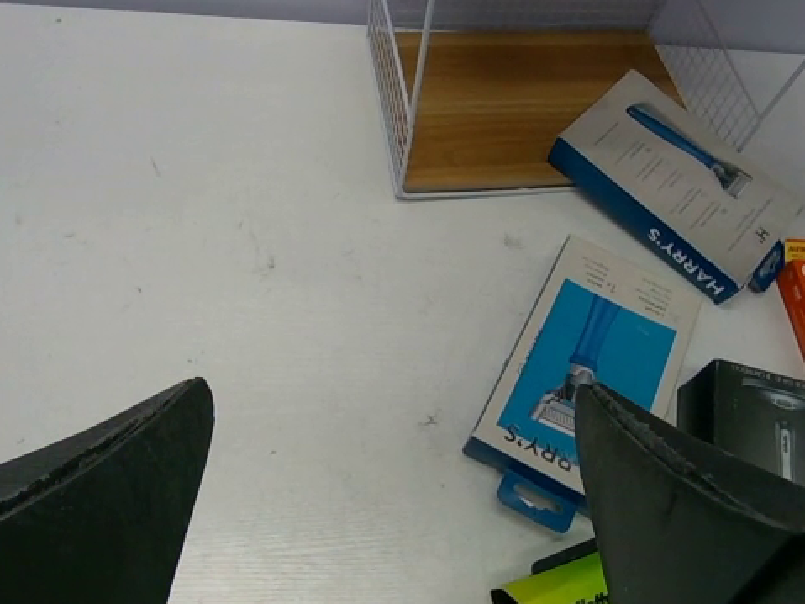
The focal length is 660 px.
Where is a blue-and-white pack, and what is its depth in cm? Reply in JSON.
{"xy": [651, 165], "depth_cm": 53.9}
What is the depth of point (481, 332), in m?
0.496
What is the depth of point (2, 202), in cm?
49.8
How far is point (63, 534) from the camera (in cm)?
8.7
